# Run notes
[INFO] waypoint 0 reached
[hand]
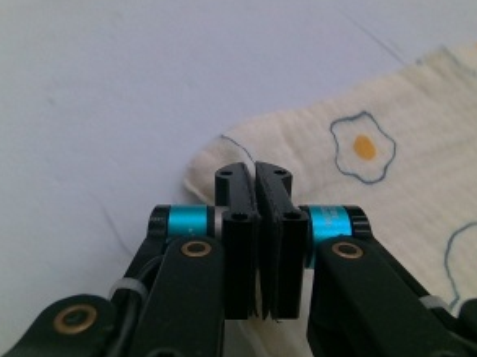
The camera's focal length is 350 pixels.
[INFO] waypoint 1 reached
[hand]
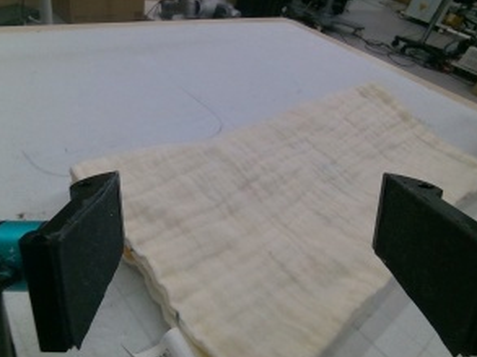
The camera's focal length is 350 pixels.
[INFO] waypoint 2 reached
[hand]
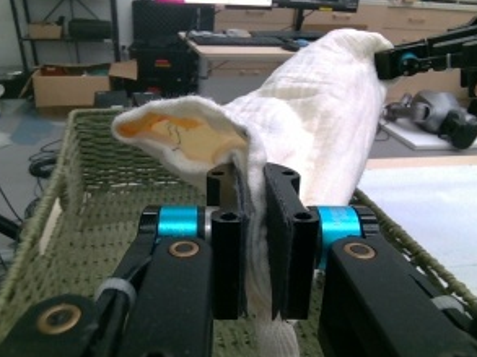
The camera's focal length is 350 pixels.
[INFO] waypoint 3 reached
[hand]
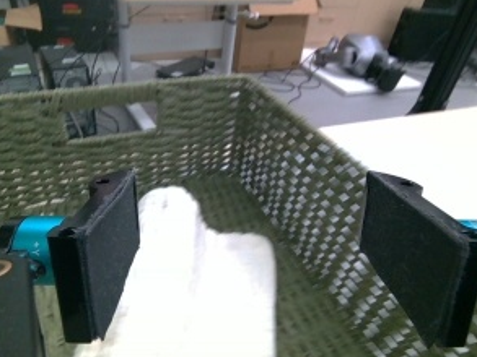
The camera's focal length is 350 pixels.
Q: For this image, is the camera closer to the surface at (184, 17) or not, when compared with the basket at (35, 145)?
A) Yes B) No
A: B)
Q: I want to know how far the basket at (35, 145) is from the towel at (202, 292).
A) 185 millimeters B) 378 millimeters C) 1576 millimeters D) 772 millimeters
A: A)
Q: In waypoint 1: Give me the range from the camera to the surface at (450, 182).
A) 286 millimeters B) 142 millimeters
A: A)
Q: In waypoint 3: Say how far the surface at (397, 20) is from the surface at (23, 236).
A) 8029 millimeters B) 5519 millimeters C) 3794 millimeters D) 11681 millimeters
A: C)
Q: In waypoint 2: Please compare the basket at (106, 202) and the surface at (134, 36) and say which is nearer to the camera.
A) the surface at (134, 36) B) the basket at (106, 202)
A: B)
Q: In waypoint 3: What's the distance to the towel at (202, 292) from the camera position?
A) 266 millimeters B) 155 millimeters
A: A)
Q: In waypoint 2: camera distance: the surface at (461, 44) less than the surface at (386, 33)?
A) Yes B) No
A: A)
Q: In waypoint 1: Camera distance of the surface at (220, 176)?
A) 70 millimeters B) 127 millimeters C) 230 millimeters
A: C)
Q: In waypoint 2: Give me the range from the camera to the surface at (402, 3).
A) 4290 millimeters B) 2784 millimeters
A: B)
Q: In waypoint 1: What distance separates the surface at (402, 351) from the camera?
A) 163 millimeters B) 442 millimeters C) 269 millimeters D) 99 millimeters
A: A)
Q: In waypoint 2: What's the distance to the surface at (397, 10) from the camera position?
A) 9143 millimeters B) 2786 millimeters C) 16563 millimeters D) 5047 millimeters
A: B)
